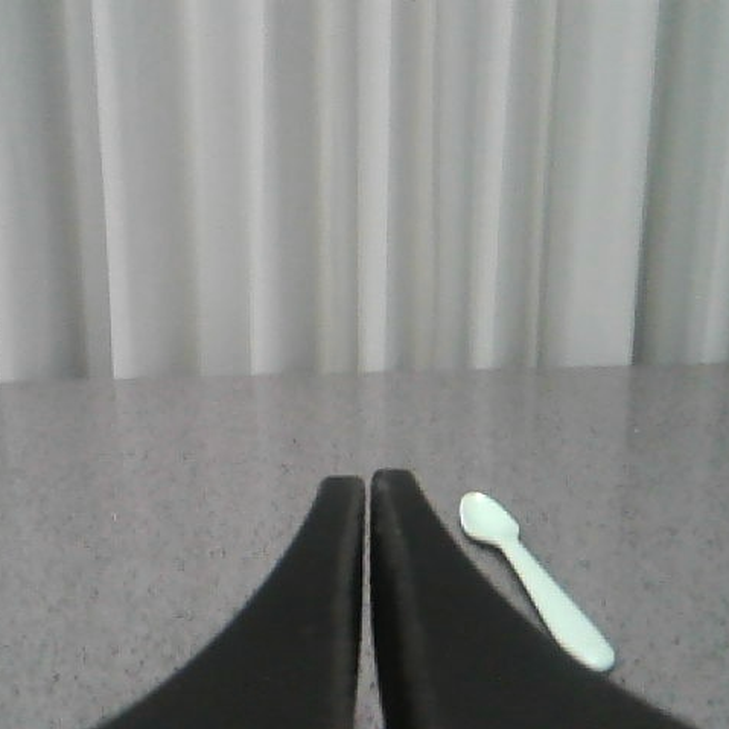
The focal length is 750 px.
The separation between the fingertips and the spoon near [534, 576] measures 30.8 cm.
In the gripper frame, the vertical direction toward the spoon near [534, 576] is down.
